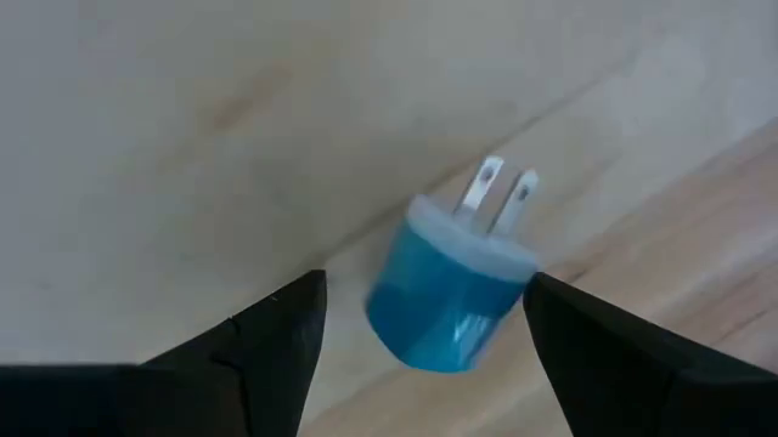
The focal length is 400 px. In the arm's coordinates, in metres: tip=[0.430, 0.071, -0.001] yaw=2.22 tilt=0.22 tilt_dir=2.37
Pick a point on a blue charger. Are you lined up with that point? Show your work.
Blue charger: pixel (457, 272)
Where the gripper would land: (427, 286)
Offset right in the image ≈ 0.004 m
Offset up in the image ≈ 0.010 m
Image right, in the arm's axes = (cos(yaw), sin(yaw)) = (cos(2.22), sin(2.22)) = (-0.605, 0.797)
Image up, in the arm's axes = (-sin(yaw), cos(yaw)) = (-0.797, -0.605)
Move = offset right × image right + offset up × image up = 0.004 × (-0.605, 0.797) + 0.010 × (-0.797, -0.605) = (-0.010, -0.003) m
Goal = tip + move = (0.430, 0.071) + (-0.010, -0.003) = (0.420, 0.068) m
Length of the move = √((-0.010)² + (-0.003)²) = 0.010 m
Lined up (within 0.02 m)? 0.010 < 0.02, so yes
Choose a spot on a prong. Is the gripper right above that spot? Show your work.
Prong: pixel (490, 168)
Where the gripper would land: (427, 286)
Offset right in the image ≈ 0.020 m
Offset up in the image ≈ 0.031 m
Image right, in the arm's axes = (cos(yaw), sin(yaw)) = (cos(2.22), sin(2.22)) = (-0.605, 0.797)
Image up, in the arm's axes = (-sin(yaw), cos(yaw)) = (-0.797, -0.605)
Move = offset right × image right + offset up × image up = 0.020 × (-0.605, 0.797) + 0.031 × (-0.797, -0.605) = (-0.037, -0.003) m
Goal = tip + move = (0.430, 0.071) + (-0.037, -0.003) = (0.393, 0.068) m
Length of the move = √((-0.037)² + (-0.003)²) = 0.037 m
Lined up (within 0.02 m)? 0.037 ≥ 0.02, so no
